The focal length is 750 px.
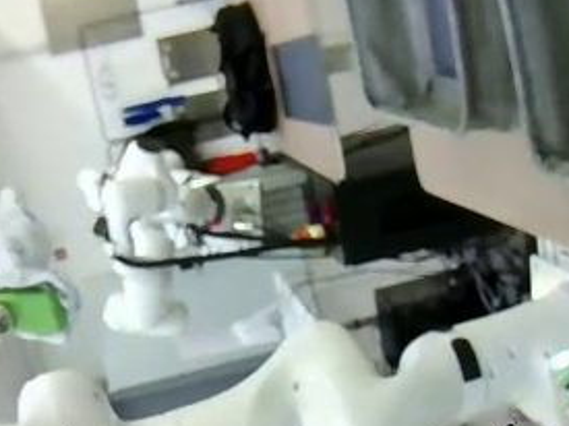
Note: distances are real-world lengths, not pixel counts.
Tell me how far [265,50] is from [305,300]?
927 mm

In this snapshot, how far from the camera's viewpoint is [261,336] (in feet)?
9.768

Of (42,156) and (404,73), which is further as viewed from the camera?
(42,156)

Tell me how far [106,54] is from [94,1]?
0.447 meters

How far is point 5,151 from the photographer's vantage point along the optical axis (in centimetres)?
573.7

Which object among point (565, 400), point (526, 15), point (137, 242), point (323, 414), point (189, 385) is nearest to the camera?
point (526, 15)

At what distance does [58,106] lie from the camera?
226.36 inches

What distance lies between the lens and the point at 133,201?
5.953ft

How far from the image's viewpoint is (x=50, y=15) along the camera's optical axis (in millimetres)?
5716

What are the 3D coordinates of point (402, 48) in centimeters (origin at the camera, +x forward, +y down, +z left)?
(90.8, -20.0, -14.5)

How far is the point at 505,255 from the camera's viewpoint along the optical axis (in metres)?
2.747

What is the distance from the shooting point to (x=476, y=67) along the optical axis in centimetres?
63.8

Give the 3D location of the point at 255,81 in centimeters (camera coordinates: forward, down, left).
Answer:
(246.7, -43.0, 9.1)

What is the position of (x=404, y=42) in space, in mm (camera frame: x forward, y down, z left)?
(907, -208, -147)

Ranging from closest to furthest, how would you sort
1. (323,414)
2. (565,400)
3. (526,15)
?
(526,15) < (323,414) < (565,400)

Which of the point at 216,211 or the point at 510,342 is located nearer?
the point at 510,342

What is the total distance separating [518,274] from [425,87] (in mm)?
1991

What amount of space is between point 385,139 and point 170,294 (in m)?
0.736

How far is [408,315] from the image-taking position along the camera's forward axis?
293.6cm

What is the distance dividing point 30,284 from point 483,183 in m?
0.615

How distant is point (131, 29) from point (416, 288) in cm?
374.6

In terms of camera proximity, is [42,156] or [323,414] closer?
[323,414]

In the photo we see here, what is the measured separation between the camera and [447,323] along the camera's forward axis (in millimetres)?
2991
